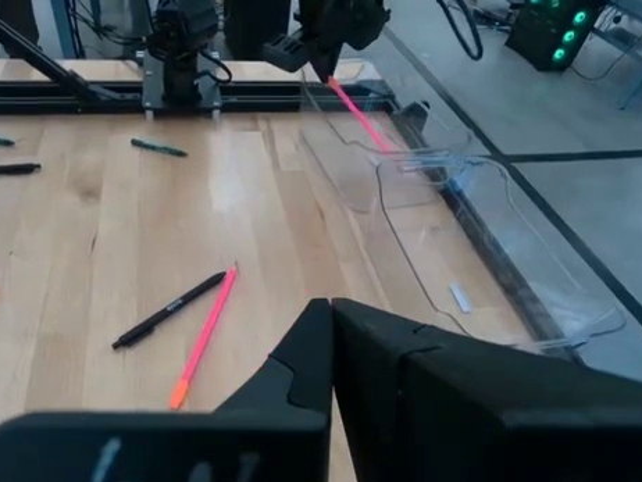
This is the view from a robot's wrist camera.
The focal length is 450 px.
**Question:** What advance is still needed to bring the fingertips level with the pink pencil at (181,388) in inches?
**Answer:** 9.8 inches.

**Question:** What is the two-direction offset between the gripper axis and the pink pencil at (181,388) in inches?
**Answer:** 4.2 inches to the left, 8.5 inches down.

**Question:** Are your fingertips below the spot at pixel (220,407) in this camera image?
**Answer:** No.

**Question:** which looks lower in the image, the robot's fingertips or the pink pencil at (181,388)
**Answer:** The pink pencil at (181,388).

